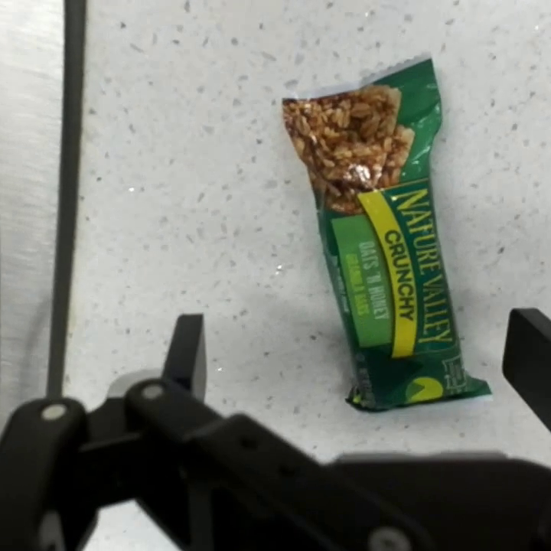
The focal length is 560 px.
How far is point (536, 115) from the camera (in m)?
0.197
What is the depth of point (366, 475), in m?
0.094
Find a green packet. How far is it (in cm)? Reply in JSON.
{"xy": [362, 131], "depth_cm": 18.9}
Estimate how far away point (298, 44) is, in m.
0.195
